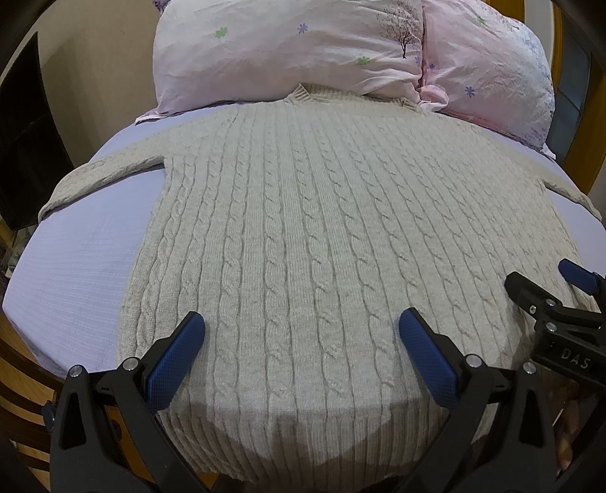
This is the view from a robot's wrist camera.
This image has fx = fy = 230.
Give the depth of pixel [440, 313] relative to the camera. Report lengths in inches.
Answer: 4.3in
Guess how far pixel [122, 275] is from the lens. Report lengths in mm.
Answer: 137mm
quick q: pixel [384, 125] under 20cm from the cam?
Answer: no
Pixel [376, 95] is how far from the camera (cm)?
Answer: 32.4cm
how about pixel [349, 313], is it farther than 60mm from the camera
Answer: yes
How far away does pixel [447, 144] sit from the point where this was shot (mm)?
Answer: 237mm
